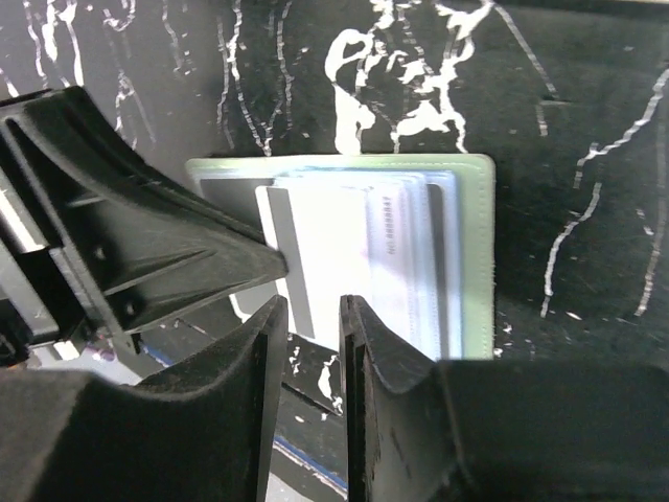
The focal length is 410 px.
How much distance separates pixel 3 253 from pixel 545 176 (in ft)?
0.624

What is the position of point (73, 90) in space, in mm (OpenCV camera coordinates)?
(-108, -68, 169)

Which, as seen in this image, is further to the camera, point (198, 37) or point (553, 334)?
point (198, 37)

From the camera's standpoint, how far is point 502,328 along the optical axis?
0.550ft

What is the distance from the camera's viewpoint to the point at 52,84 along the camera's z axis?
0.897ft

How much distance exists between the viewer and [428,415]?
4.3 cm

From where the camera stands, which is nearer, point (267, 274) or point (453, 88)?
point (453, 88)

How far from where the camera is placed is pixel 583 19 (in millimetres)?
111

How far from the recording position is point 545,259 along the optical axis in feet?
0.478

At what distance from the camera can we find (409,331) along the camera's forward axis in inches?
7.16

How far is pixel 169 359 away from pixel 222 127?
0.252 m

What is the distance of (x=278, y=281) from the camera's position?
212mm

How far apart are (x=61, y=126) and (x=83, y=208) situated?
32 mm

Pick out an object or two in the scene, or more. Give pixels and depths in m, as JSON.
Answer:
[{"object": "white credit card", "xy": [329, 261], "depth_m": 0.186}]

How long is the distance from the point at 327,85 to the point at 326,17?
0.024 meters

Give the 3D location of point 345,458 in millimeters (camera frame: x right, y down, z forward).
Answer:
(7, 141, 284)

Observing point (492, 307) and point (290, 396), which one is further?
point (290, 396)

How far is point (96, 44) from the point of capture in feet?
0.754
